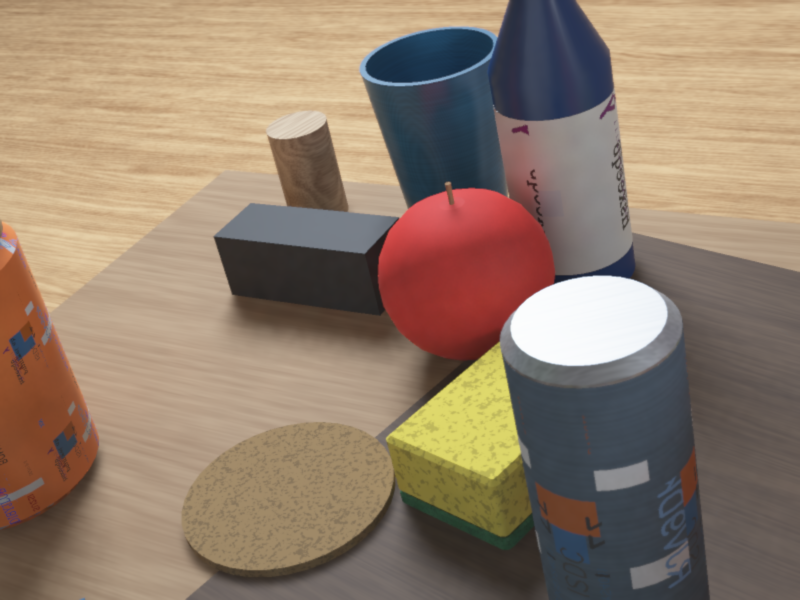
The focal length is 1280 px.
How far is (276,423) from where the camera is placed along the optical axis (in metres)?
0.59

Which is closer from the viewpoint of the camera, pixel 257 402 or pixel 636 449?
pixel 636 449

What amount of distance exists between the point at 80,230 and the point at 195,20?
1053mm

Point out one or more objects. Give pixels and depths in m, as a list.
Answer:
- cylinder (307, 161): 0.720 m
- block (305, 256): 0.651 m

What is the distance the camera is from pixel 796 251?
623 millimetres

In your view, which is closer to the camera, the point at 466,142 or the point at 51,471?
the point at 51,471

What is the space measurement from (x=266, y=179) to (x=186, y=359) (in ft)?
0.63

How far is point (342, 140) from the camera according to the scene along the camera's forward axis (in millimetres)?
2438

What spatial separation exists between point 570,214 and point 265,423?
171 mm

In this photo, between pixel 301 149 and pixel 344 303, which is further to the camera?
pixel 301 149

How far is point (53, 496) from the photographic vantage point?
1.844 ft

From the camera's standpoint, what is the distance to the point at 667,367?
1.178 ft

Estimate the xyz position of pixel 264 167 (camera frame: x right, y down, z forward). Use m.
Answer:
(-0.254, -0.248, 2.406)

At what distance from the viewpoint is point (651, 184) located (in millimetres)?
2060

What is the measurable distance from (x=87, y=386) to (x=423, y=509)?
8.55 inches

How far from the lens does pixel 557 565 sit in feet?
1.32

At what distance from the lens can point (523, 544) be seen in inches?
19.35

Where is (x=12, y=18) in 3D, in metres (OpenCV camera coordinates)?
(-1.071, -0.778, 3.549)
